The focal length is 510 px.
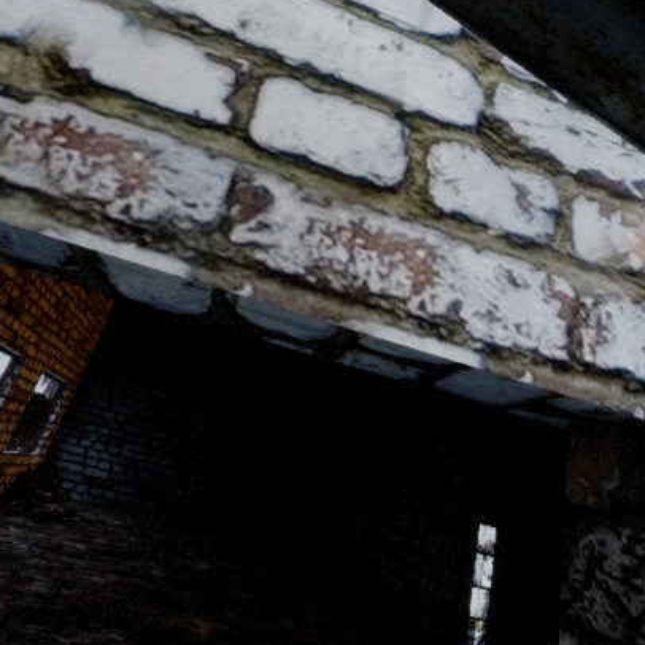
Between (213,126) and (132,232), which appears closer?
(132,232)

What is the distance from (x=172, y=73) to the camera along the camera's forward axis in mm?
1073

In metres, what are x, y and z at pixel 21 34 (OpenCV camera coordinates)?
(-0.61, -0.59, 1.03)

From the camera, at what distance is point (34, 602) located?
22.6 ft

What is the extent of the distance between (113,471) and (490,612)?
13.9 meters

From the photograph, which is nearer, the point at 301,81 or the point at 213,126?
the point at 213,126

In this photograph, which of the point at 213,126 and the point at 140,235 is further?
the point at 213,126

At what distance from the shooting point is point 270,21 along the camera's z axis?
116 centimetres

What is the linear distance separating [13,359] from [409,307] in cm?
1398

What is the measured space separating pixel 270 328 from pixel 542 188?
2.47ft

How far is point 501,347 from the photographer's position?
1072 mm

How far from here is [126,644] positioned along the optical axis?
20.3 ft

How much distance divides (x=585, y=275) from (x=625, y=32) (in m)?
0.59

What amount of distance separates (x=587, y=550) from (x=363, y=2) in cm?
147

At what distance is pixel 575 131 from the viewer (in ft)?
4.20

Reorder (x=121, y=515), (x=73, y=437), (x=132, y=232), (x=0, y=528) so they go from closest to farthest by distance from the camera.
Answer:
(x=132, y=232)
(x=0, y=528)
(x=121, y=515)
(x=73, y=437)

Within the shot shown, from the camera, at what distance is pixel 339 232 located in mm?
1061

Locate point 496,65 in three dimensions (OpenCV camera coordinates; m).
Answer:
(0.48, -0.70, 1.28)

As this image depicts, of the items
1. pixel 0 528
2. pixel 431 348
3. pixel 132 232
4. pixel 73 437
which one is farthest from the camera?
pixel 73 437

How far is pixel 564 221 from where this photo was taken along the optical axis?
3.91 ft

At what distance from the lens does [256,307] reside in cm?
104

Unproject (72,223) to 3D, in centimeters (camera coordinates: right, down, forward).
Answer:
(-45, -19, 96)

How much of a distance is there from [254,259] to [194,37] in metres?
0.55
